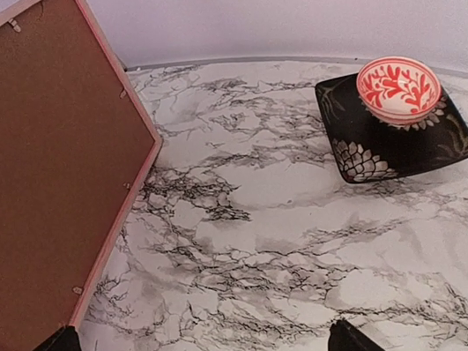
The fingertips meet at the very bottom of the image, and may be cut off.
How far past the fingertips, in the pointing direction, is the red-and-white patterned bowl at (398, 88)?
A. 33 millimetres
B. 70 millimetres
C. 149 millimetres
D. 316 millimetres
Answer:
D
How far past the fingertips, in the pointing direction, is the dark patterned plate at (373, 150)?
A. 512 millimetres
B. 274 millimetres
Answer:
B
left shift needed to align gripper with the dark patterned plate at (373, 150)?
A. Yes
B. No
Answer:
B
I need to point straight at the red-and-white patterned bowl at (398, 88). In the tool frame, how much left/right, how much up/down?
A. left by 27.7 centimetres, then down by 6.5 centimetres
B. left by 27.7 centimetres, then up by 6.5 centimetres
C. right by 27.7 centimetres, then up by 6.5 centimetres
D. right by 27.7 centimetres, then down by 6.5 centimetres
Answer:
C
